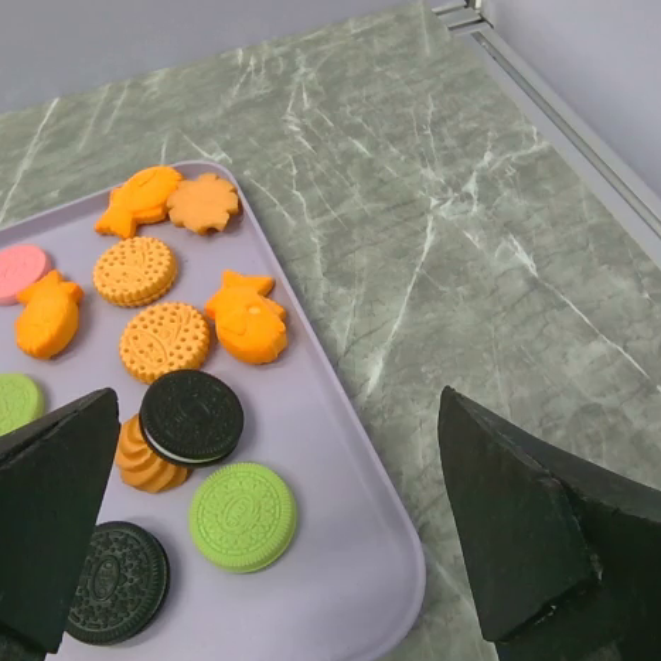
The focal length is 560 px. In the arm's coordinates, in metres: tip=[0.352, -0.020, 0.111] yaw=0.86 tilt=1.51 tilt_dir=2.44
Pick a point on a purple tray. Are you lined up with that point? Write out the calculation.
Purple tray: pixel (334, 605)
Spot straight below the gripper: (322, 524)
Gap right in the picture ≈ 0.003 m
Gap up in the picture ≈ -0.030 m
Picture right, in the arm's axes = (cos(yaw), sin(yaw)) = (cos(0.86), sin(0.86)) = (0.652, 0.758)
Picture up, in the arm's axes = (-sin(yaw), cos(yaw)) = (-0.758, 0.652)
Move = gap right × picture right + gap up × picture up = 0.003 × (0.652, 0.758) + (-0.030) × (-0.758, 0.652) = (0.025, -0.017) m
New position = tip + move = (0.352, -0.020) + (0.025, -0.017) = (0.377, -0.037) m
Length of the move = √(0.025² + (-0.017)²) = 0.030 m
Lined up (within 0.02 m)? 0.030 ≥ 0.02, so no
